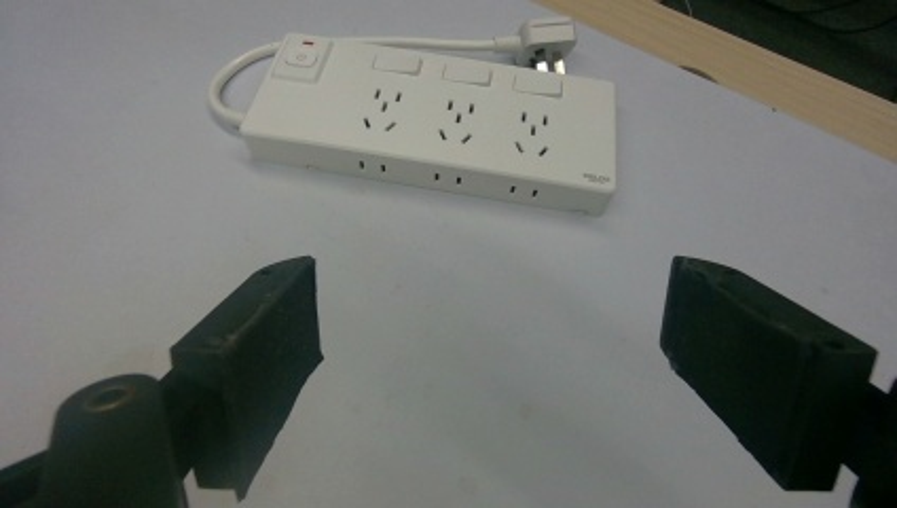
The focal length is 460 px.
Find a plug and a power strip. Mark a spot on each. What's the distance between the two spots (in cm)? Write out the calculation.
Plug: at (546, 34), depth ≈ 29.1 cm
Power strip: at (462, 125), depth ≈ 26.5 cm
Gap across the image ≈ 8.5 cm
Depth gap = 29.1 − 26.5 = 2.6 cm
Distance = √(gap across the image² + depth gap²) = √(8.5² + 2.6²) = 8.9 cm
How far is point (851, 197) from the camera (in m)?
0.284
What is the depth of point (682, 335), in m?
0.089
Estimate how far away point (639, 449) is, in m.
0.213
